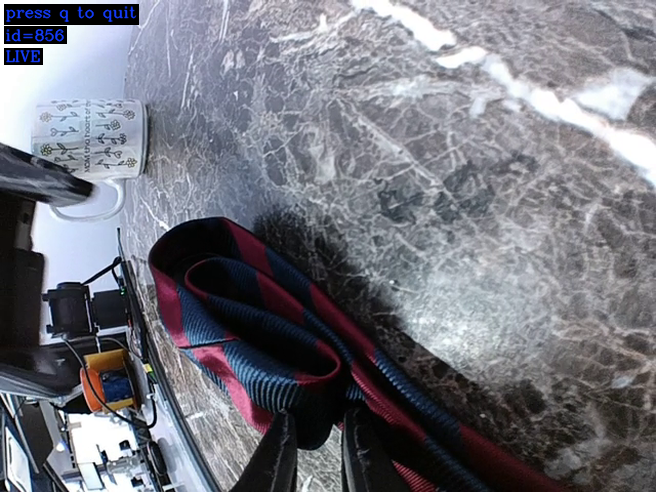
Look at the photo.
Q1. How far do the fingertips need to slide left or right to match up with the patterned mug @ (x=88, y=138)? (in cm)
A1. left 21.6 centimetres

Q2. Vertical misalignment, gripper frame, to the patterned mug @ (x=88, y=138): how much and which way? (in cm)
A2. up 6.2 centimetres

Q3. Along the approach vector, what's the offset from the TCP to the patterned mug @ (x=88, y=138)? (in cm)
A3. 22.2 centimetres

